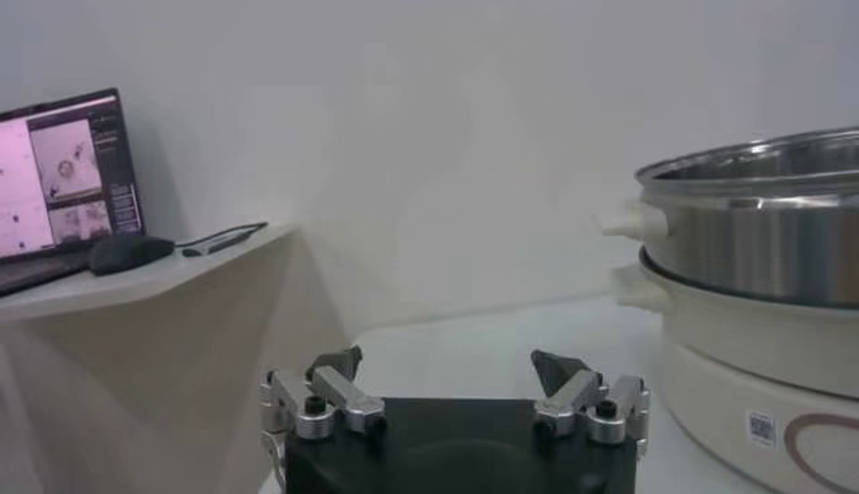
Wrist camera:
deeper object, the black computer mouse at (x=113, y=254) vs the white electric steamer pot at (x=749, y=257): the black computer mouse
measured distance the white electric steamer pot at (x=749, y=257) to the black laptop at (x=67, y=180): 91.9 centimetres
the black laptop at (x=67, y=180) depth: 71.7 centimetres
